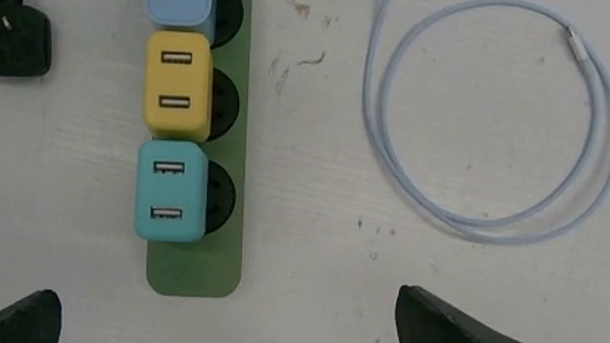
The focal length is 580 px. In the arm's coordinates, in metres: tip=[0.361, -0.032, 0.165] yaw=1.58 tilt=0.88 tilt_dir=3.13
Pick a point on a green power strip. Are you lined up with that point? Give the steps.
Green power strip: at (203, 268)
Spot straight below the gripper: (233, 259)
Error right in the image: about -0.015 m
Error up in the image: about -0.004 m
Image right, in the arm's axes = (cos(yaw), sin(yaw)) = (cos(1.58), sin(1.58)) = (-0.009, 1.000)
Image up, in the arm's axes = (-sin(yaw), cos(yaw)) = (-1.000, -0.009)
Move = error right * image right + error up * image up = -0.015 * (-0.009, 1.000) + (-0.004) * (-1.000, -0.009) = (0.004, -0.015) m
Target = tip + move = (0.361, -0.032) + (0.004, -0.015) = (0.365, -0.047) m
Length of the move = sqrt(0.004^2 + (-0.015)^2) = 0.016 m
Lined up (within 0.02 m)? 0.016 < 0.02, so yes
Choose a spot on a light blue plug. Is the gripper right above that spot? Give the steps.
Light blue plug: at (173, 166)
Spot straight below the gripper: (233, 259)
Error right in the image: about -0.024 m
Error up in the image: about 0.041 m
Image right, in the arm's axes = (cos(yaw), sin(yaw)) = (cos(1.58), sin(1.58)) = (-0.009, 1.000)
Image up, in the arm's axes = (-sin(yaw), cos(yaw)) = (-1.000, -0.009)
Move = error right * image right + error up * image up = -0.024 * (-0.009, 1.000) + 0.041 * (-1.000, -0.009) = (-0.041, -0.024) m
Target = tip + move = (0.361, -0.032) + (-0.041, -0.024) = (0.320, -0.056) m
Length of the move = sqrt((-0.041)^2 + (-0.024)^2) = 0.048 m
Lined up (within 0.02 m)? 0.048 >= 0.02, so no
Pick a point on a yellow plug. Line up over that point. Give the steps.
Yellow plug: at (177, 55)
Spot straight below the gripper: (233, 259)
Error right in the image: about -0.022 m
Error up in the image: about 0.085 m
Image right, in the arm's axes = (cos(yaw), sin(yaw)) = (cos(1.58), sin(1.58)) = (-0.009, 1.000)
Image up, in the arm's axes = (-sin(yaw), cos(yaw)) = (-1.000, -0.009)
Move = error right * image right + error up * image up = -0.022 * (-0.009, 1.000) + 0.085 * (-1.000, -0.009) = (-0.085, -0.023) m
Target = tip + move = (0.361, -0.032) + (-0.085, -0.023) = (0.276, -0.055) m
Length of the move = sqrt((-0.085)^2 + (-0.023)^2) = 0.088 m
Lined up before the move (within 0.02 m)? 0.088 >= 0.02, so no
